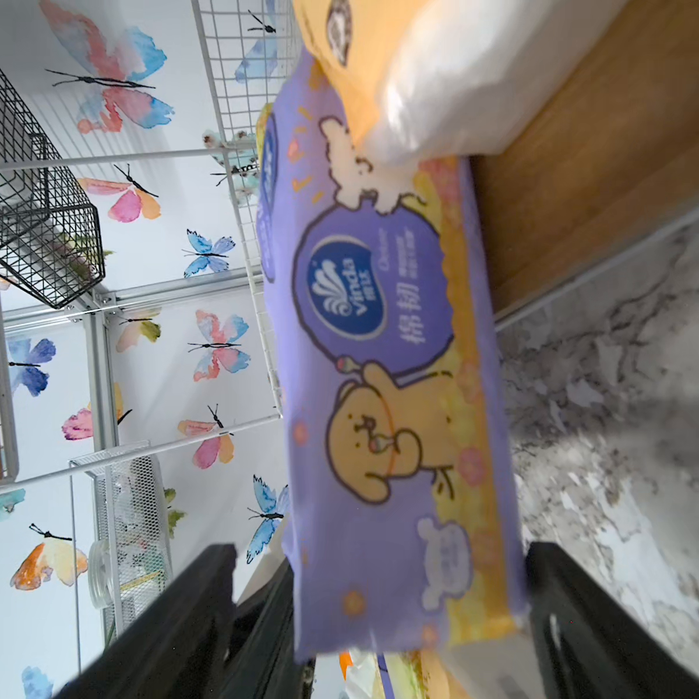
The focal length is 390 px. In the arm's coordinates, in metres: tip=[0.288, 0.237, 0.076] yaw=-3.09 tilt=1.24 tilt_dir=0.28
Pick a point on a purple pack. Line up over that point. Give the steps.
Purple pack: pixel (403, 549)
Where the gripper would land: (607, 480)
Offset right in the image ≈ 0.006 m, after correcting for the viewing angle (in raw pixels, the point is left of the landing spot)
Offset up in the image ≈ 0.017 m, after correcting for the viewing angle (in raw pixels, the point is below the landing spot)
Image right, in the arm's axes = (cos(yaw), sin(yaw)) = (cos(-3.09), sin(-3.09)) = (-0.999, -0.052)
Image up, in the arm's axes = (-sin(yaw), cos(yaw)) = (0.052, -0.999)
Move = offset right × image right + offset up × image up = 0.006 × (-0.999, -0.052) + 0.017 × (0.052, -0.999) = (-0.005, -0.017) m
Target = tip + move = (0.288, 0.237) + (-0.005, -0.017) = (0.283, 0.220) m
Distance to move = √((-0.005)² + (-0.017)²) = 0.018 m
Lined up already (within 0.02 m)? 0.018 < 0.02, so yes
